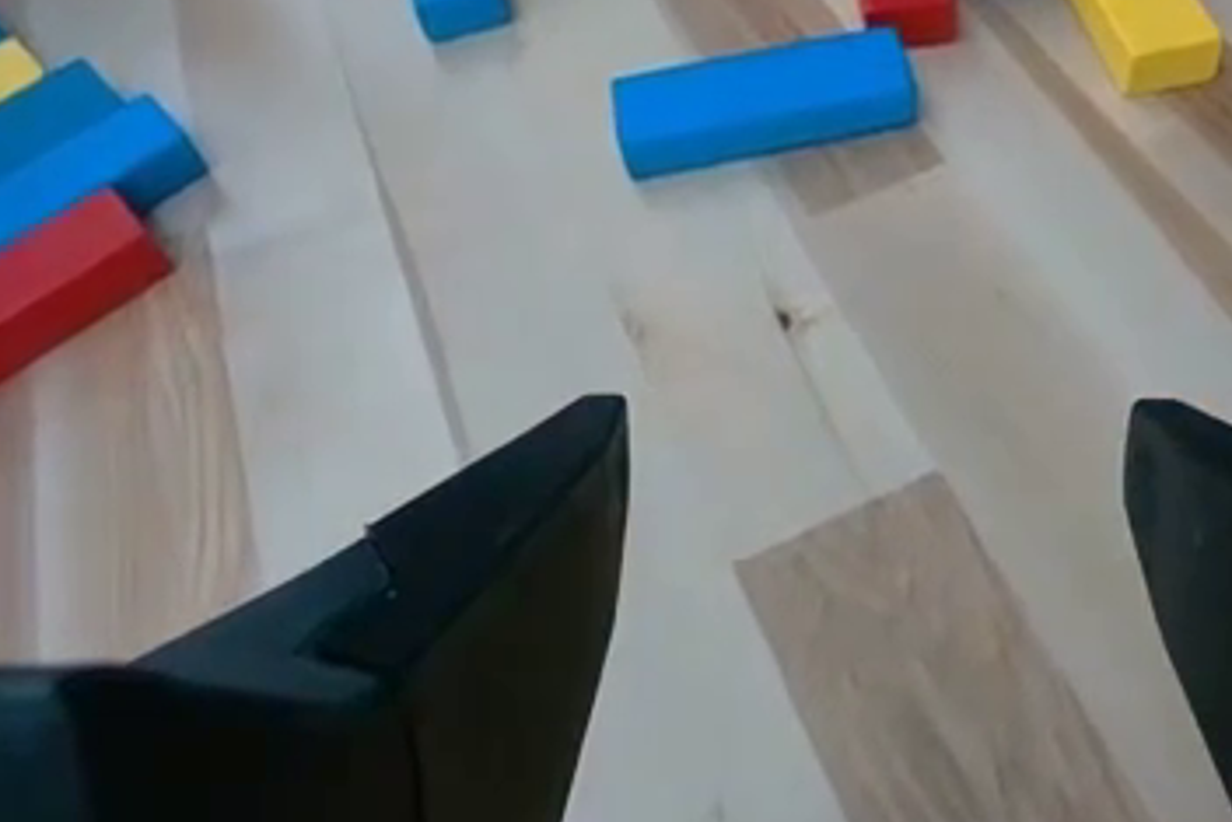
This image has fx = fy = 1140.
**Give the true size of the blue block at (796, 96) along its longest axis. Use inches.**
Probably 3 in.

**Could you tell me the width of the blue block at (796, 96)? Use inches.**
That'd be about 1 in.

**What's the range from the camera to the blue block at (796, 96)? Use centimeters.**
Looks like 28 cm.

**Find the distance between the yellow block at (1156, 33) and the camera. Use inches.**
Somewhere near 11 in.

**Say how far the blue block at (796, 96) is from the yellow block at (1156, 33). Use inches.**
roughly 4 in

